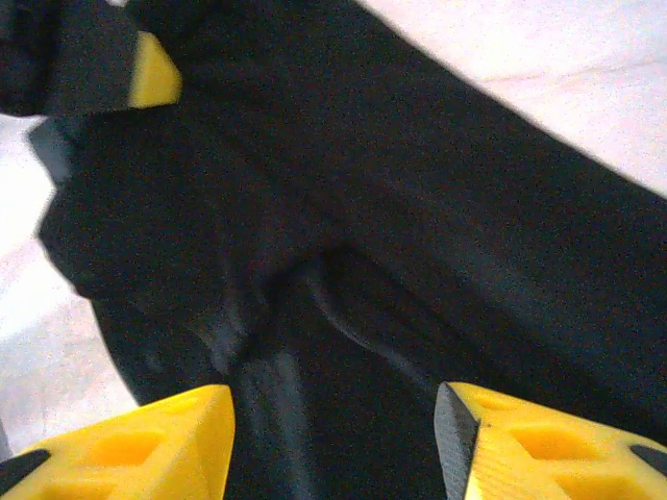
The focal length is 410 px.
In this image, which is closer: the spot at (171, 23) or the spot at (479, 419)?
spot at (479, 419)
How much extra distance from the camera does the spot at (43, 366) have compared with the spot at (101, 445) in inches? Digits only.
8.6
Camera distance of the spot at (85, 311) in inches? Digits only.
11.2
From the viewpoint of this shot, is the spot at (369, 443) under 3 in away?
no
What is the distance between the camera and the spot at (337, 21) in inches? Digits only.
10.5
